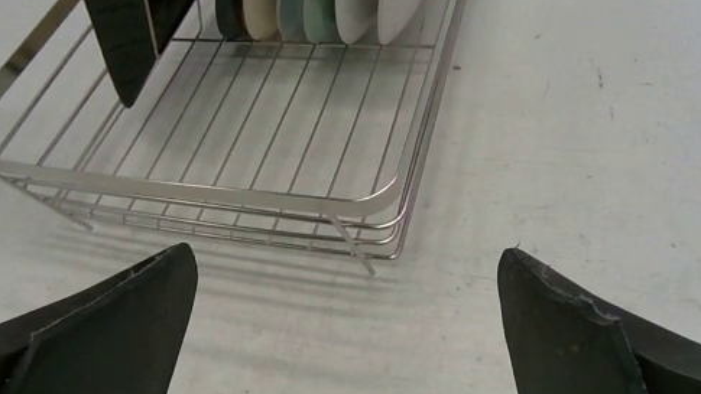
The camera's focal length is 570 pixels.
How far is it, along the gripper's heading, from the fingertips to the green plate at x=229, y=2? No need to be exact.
13 in
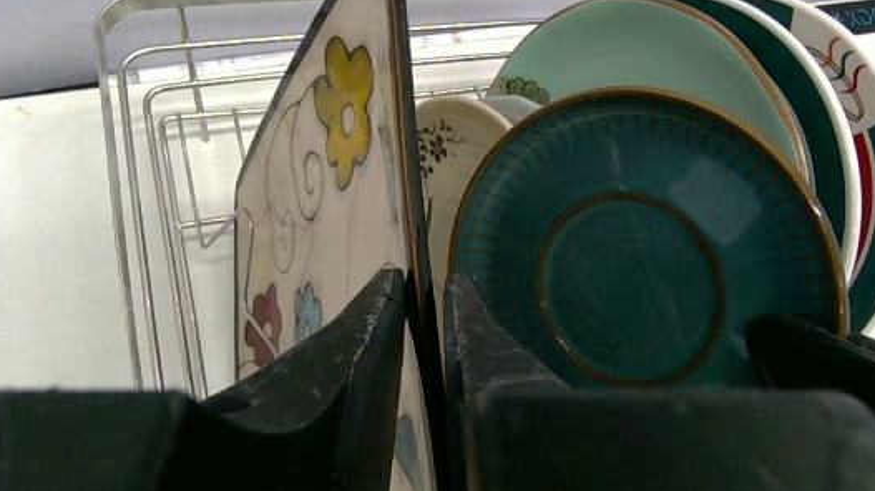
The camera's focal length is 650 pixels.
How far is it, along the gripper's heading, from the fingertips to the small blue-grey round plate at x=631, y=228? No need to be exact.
2 in
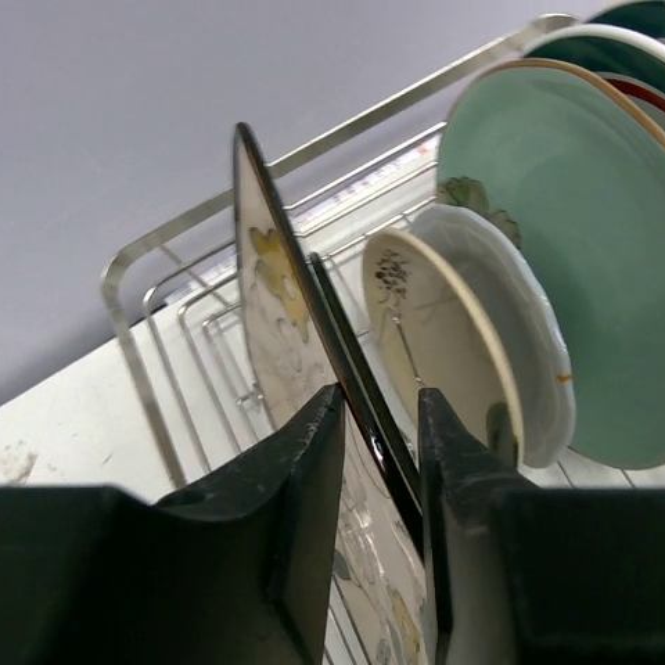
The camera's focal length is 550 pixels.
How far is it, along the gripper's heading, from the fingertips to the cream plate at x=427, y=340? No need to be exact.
4 in
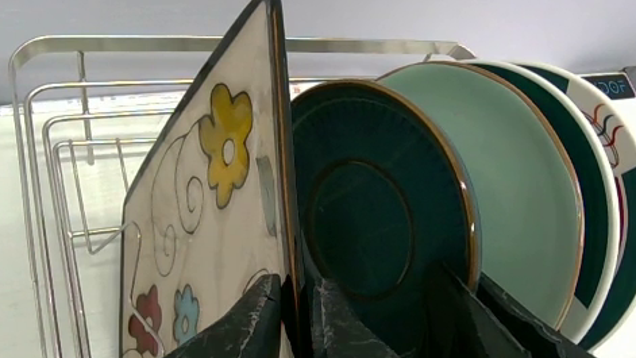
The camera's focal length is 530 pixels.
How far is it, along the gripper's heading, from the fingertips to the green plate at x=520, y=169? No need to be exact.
5 in
